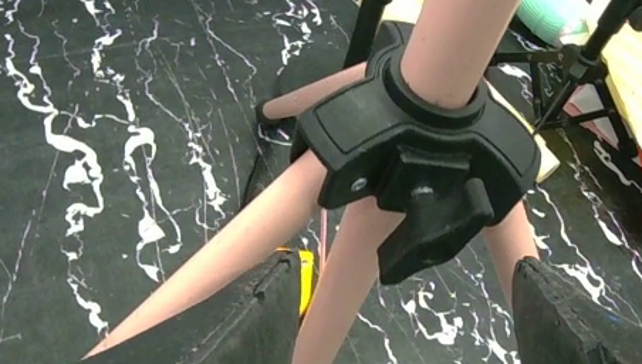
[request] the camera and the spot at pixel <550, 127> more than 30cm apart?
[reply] Yep.
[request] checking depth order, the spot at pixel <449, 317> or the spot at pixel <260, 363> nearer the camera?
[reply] The spot at pixel <260, 363>.
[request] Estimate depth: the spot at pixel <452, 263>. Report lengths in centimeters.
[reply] 43.1cm.
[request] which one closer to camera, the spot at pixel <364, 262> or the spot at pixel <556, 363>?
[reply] The spot at pixel <556, 363>.
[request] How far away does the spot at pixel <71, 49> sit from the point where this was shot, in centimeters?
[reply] 48.6cm.
